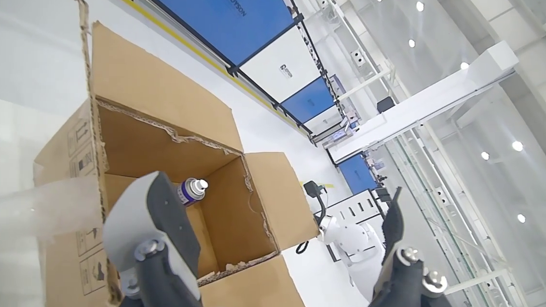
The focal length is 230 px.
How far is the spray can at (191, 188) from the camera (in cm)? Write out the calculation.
Physical size ≈ 4.4 cm
Endpoints: (187, 179), (198, 201)
Apparent size = sqrt((198 - 187)^2 + (201 - 179)^2) = 25 px
Distance from the camera = focal length * physical size / apparent size = 230 * 4.4 / 25 = 40.5 cm
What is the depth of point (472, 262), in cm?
614.7
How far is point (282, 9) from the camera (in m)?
2.44
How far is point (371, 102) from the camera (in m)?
6.29
